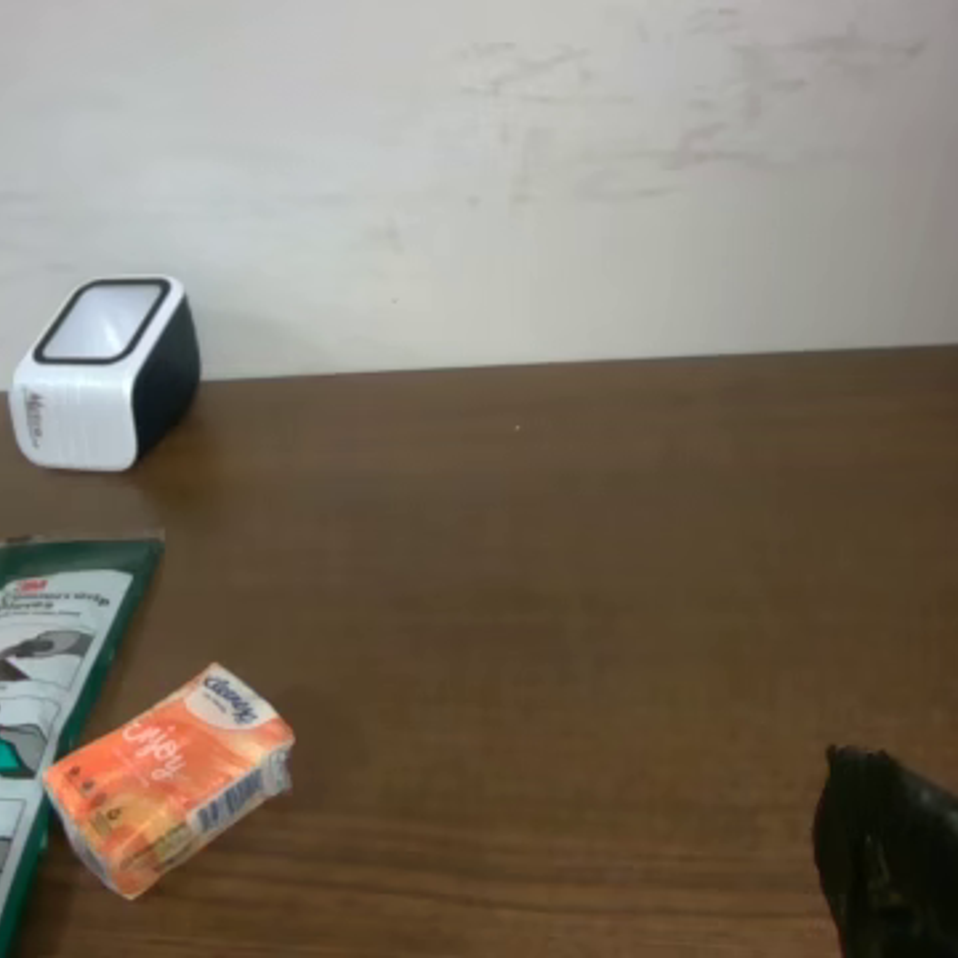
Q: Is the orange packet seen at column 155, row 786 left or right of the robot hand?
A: left
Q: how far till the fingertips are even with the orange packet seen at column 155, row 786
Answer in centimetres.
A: roughly 14.3 centimetres
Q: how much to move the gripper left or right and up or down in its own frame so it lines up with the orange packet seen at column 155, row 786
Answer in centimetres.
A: 7.1 centimetres left, 13.9 centimetres down
